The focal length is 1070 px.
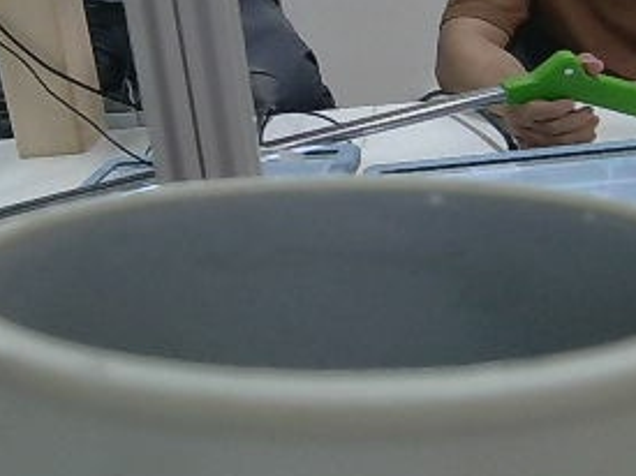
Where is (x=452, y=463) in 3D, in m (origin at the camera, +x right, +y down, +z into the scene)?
(0.010, 0.016, 0.082)

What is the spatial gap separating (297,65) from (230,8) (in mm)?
860

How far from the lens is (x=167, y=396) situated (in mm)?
81

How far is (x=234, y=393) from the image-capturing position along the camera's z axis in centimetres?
8.0

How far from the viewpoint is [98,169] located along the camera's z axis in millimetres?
1264

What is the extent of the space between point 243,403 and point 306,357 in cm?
7.4

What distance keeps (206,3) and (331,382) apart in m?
0.55

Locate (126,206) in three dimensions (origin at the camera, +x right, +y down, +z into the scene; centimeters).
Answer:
(-2.5, -0.4, 13.9)

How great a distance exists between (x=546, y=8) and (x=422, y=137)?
0.39 m

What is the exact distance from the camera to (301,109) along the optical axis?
145.9 centimetres

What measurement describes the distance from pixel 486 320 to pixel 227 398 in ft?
0.25

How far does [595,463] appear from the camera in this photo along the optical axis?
0.09 metres

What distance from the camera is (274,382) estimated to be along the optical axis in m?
0.08

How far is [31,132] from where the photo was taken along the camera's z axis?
1360mm

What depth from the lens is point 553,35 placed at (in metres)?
1.48

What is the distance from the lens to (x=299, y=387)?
3.17 inches

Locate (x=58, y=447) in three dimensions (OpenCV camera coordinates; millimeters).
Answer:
(-21, 16, 86)

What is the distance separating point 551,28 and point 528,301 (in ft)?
4.57
